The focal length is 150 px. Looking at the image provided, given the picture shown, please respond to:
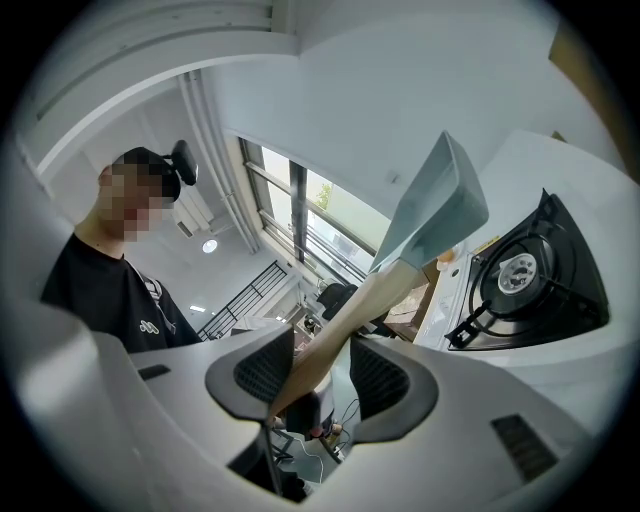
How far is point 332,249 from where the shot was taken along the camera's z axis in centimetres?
316.5

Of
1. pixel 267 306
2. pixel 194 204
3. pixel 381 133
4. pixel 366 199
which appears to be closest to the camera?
pixel 381 133

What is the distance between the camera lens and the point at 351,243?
2.596 m

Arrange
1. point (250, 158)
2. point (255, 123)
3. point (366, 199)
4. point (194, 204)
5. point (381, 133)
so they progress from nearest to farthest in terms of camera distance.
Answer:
1. point (381, 133)
2. point (366, 199)
3. point (255, 123)
4. point (250, 158)
5. point (194, 204)

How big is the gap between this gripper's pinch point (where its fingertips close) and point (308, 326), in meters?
6.504

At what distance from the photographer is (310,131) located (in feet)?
4.201

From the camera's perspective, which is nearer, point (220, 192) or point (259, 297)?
point (220, 192)

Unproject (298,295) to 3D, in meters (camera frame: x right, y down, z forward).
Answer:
(-1.069, 2.016, 6.998)

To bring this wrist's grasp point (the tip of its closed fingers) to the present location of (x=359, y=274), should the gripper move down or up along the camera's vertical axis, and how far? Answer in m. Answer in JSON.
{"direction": "down", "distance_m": 0.387}

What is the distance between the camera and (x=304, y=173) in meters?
2.218

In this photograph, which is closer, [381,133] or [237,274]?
[381,133]

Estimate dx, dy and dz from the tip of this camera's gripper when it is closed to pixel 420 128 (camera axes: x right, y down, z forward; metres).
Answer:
(0.665, -0.879, 0.613)

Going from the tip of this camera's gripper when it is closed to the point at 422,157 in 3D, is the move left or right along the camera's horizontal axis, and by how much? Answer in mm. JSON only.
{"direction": "right", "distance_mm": 728}

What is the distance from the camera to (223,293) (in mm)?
5283

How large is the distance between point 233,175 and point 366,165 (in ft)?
11.933

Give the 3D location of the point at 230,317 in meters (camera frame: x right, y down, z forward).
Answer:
(-3.438, 2.447, 4.994)

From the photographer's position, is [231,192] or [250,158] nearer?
[250,158]

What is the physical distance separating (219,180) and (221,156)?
64.0cm

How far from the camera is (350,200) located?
1.987 m

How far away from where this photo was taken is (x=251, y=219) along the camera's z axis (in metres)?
4.724

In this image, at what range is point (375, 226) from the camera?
1986mm

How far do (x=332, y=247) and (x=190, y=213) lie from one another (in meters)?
4.076

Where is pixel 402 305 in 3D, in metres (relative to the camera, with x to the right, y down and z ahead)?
(0.722, 0.464, 1.205)

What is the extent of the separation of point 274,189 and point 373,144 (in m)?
2.640

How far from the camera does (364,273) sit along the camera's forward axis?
9.674ft

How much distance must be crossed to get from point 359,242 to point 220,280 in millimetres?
5785

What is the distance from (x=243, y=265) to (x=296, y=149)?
5585 millimetres
